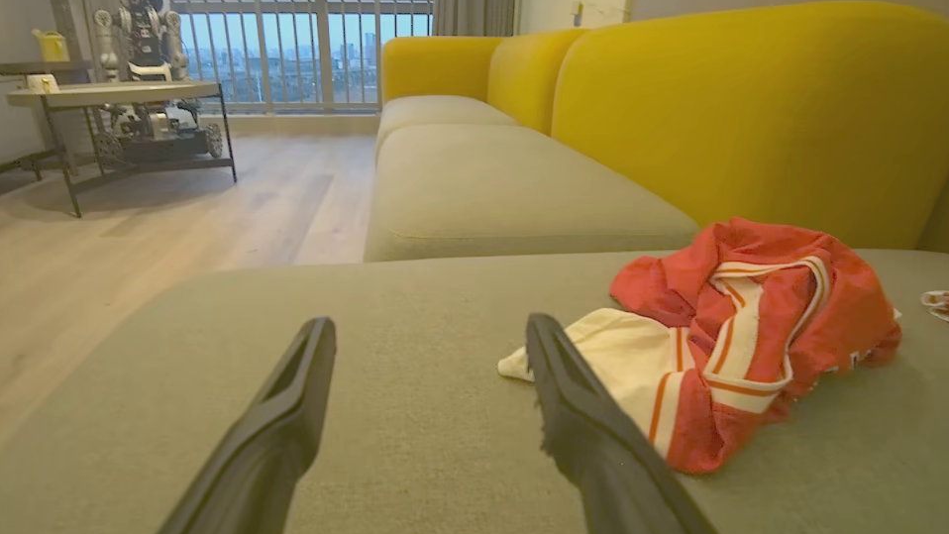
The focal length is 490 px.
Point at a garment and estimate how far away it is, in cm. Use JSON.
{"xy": [759, 308], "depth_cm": 30.3}
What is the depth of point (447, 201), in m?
0.810
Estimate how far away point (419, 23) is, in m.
3.644
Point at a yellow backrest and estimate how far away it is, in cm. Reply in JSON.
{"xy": [777, 112], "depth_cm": 68.8}
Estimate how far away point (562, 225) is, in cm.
75.5
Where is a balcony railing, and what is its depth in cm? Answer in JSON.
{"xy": [288, 48], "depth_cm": 369.4}
